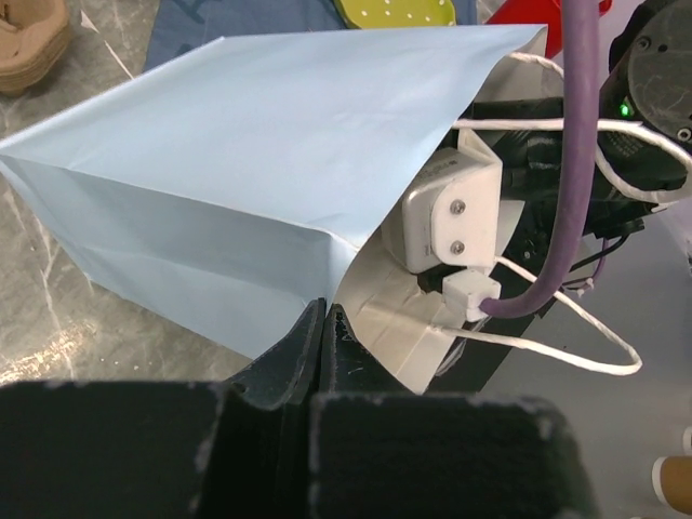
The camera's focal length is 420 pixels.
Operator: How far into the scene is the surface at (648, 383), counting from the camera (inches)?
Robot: Around 23.5 inches.
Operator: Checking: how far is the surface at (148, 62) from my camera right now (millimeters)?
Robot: That's 411 millimeters.
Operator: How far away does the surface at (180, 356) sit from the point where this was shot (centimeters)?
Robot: I'd estimate 36.1 centimeters.
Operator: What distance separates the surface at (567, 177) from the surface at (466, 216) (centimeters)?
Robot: Around 6.6 centimeters, point to point.
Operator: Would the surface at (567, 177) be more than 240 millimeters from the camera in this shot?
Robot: No.
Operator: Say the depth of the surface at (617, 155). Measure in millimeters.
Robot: Looks like 177 millimeters.
